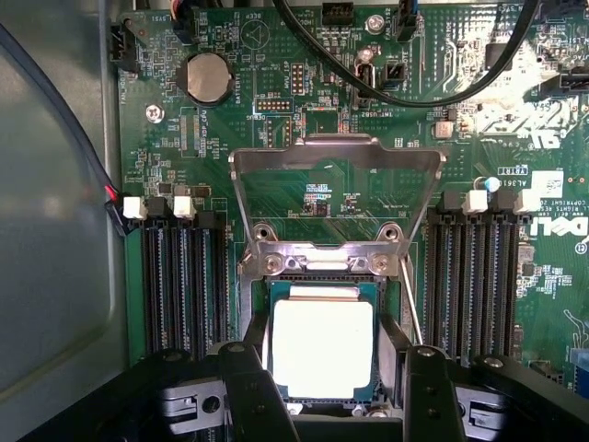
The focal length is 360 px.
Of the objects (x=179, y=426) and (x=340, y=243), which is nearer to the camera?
(x=179, y=426)

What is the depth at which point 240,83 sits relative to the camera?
157 millimetres

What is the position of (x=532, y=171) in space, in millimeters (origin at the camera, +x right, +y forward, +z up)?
(103, 155, 23)

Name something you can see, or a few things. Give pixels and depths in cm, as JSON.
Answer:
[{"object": "cpu", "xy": [322, 344], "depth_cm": 15.0}, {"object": "raised metal load plate", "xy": [337, 156], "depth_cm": 10.0}]

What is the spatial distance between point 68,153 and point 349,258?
115 mm

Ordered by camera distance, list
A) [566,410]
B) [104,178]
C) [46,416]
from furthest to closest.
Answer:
[104,178]
[46,416]
[566,410]

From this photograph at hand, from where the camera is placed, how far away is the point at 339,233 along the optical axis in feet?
0.527

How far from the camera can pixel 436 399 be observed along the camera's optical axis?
0.079 meters

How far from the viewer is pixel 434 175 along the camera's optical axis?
10.5 centimetres

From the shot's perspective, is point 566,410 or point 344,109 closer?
point 566,410

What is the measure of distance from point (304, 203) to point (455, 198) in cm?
6.1

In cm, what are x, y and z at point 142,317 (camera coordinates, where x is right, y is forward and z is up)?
(-7.0, 16.6, -4.2)

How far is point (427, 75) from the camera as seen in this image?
0.504 feet

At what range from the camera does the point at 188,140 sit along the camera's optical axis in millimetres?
160

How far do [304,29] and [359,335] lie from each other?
0.119 m

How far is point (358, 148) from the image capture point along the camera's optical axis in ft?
0.320

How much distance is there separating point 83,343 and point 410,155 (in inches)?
5.44

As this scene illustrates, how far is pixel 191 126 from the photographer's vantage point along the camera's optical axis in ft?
0.524
